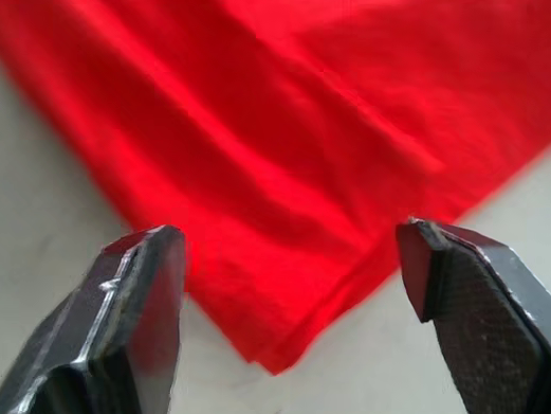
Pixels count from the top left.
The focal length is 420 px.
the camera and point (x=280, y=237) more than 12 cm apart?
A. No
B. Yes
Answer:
B. Yes
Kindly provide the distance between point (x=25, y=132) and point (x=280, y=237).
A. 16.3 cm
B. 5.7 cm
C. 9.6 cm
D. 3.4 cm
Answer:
C. 9.6 cm
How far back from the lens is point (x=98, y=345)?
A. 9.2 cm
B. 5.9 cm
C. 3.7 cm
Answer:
B. 5.9 cm
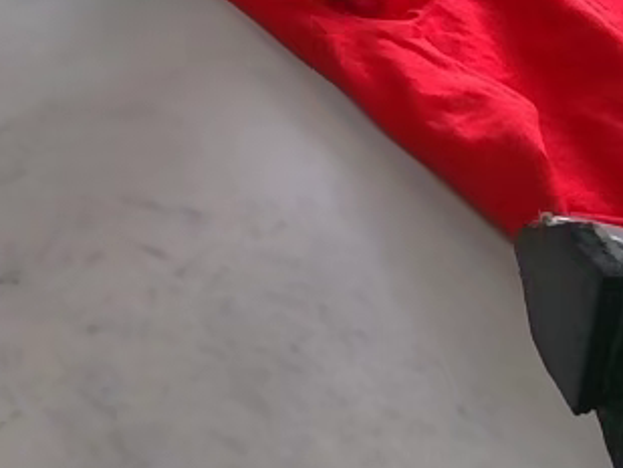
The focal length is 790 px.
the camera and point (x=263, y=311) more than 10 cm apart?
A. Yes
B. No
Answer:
A. Yes
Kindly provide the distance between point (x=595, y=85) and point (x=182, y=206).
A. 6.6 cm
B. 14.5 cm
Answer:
B. 14.5 cm
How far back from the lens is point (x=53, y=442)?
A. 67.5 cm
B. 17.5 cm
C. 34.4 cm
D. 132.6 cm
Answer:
B. 17.5 cm
